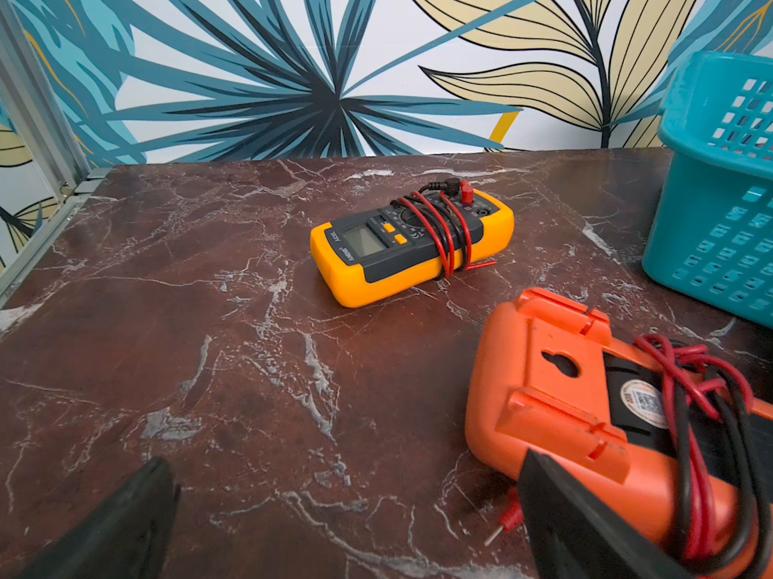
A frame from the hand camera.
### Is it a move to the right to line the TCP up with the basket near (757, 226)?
yes

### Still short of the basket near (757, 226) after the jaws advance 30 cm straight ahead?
no

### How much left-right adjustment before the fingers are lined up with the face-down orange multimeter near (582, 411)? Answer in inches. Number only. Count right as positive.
+3.5

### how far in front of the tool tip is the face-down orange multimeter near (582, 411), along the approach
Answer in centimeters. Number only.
3.6

